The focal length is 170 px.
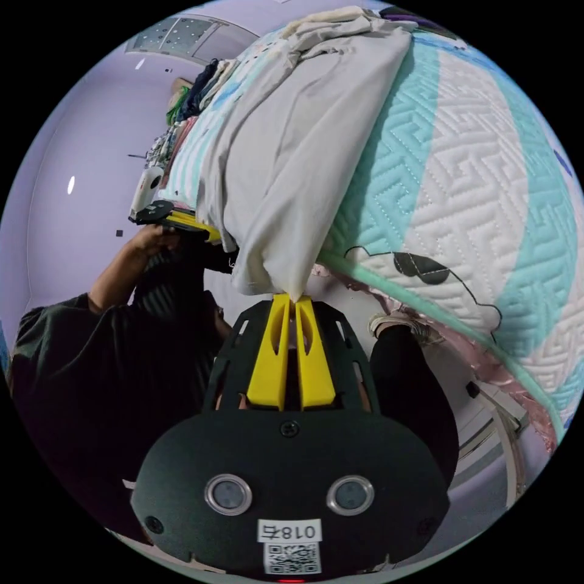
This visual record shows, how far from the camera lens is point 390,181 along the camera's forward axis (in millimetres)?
100

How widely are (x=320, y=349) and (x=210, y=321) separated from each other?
388mm

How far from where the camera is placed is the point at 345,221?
0.14 metres

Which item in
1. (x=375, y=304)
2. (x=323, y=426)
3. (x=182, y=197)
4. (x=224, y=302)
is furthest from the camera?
(x=224, y=302)

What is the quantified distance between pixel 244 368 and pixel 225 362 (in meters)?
0.01

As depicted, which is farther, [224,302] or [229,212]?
[224,302]

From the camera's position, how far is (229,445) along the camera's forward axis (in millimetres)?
39

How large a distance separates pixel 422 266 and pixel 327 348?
0.323 ft

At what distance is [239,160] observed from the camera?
8.03 inches

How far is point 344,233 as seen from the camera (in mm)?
148

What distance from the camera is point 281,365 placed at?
0.07 m

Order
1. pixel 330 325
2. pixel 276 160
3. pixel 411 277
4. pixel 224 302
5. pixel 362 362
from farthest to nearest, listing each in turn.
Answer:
1. pixel 224 302
2. pixel 276 160
3. pixel 411 277
4. pixel 330 325
5. pixel 362 362

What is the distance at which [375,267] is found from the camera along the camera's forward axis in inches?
5.62

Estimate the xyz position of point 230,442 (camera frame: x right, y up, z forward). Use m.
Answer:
(-0.019, -0.044, 0.039)

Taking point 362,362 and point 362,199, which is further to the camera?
point 362,199

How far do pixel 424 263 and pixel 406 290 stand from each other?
34mm

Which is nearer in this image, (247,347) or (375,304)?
(247,347)

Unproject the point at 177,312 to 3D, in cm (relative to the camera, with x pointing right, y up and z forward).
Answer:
(-26.8, -3.1, 34.3)

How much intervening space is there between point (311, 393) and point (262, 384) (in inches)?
0.79

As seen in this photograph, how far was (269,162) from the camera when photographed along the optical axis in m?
0.17

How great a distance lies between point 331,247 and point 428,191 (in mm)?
102

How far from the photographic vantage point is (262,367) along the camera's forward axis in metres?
0.07

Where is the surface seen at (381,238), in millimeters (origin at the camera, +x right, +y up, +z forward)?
(72, 49, 124)
